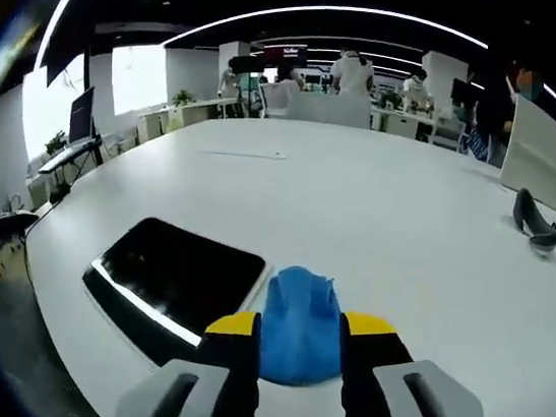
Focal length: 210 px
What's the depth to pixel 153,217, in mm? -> 310 millimetres.
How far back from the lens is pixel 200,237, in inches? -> 10 inches.
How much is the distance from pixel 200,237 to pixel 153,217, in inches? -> 5 inches.
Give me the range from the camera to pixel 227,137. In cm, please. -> 76 centimetres.
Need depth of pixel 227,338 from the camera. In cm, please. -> 7 centimetres.
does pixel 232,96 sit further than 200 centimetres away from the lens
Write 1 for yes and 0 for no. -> 1
